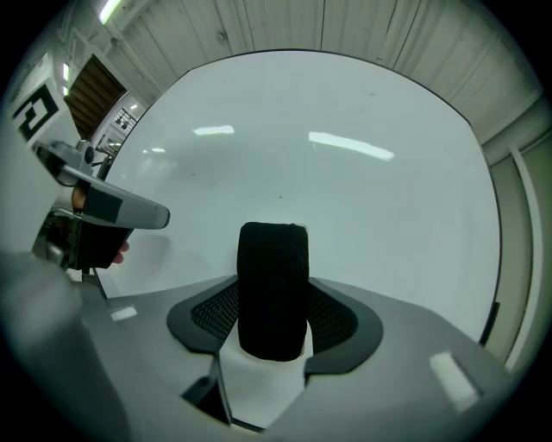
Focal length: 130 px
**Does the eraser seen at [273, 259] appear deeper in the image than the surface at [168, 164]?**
no

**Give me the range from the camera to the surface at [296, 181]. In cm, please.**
around 13.9 centimeters

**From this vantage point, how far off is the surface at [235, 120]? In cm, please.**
around 16.8 centimeters

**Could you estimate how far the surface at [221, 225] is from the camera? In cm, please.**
around 13.2 centimeters

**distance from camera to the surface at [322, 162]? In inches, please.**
around 5.6 inches

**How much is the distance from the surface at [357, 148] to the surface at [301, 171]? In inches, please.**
around 3.5 inches

